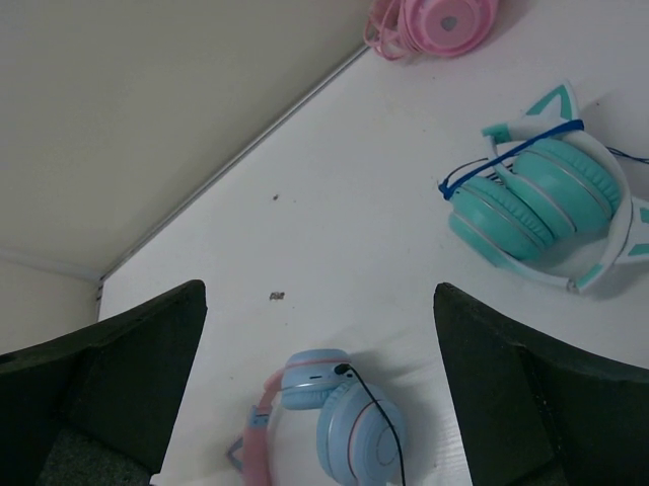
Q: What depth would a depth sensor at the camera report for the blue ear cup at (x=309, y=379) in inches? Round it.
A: 15 inches
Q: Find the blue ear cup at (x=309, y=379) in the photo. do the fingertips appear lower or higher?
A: Higher
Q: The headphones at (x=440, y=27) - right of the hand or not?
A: Yes
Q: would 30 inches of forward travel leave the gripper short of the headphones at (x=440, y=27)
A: No
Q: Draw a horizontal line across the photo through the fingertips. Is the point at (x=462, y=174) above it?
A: Yes
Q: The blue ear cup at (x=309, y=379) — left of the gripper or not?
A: Yes
